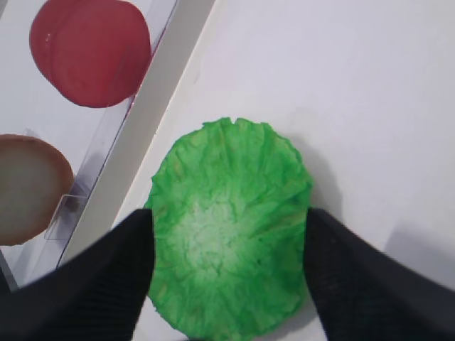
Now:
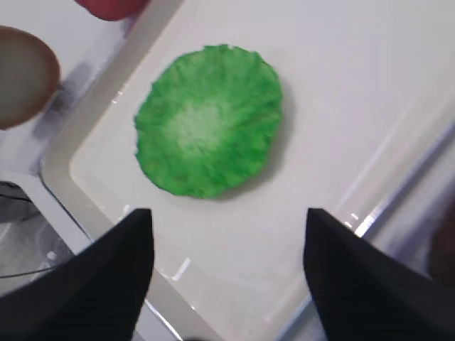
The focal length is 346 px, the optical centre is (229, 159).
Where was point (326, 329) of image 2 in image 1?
on the gripper
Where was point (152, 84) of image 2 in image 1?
[152, 177]
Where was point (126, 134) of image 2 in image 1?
hidden
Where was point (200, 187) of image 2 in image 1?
[223, 330]
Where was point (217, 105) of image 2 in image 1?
[228, 201]
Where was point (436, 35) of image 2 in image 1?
out of view
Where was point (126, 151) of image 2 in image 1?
hidden
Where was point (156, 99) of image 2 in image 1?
[157, 197]
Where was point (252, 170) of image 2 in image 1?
[288, 307]
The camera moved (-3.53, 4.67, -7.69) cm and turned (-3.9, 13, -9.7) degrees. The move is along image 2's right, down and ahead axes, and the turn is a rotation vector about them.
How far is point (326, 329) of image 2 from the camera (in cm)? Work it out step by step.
Same point in image 1: it moves with the camera, so can't triangulate
Depth ≈ 10.2 cm
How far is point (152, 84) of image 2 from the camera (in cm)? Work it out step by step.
Same point in image 1: (152, 177)
Lens distortion: small
Corrected for the turn = (152, 177) rotated by (3.9, -13, 9.7) degrees = (64, 133)
Disparity in x = 64 - 152 = -88 px
Pixels from centre = 64 - 229 = -165 px
Depth = (focal length × move right - pixels from centre × move ahead) / disparity = (346 × (-3.53) - (-165) × (-7.69)) / (-88) = (-1221.38 - 1268.85) / (-88) = -2490.23 / (-88) = 28.3 cm
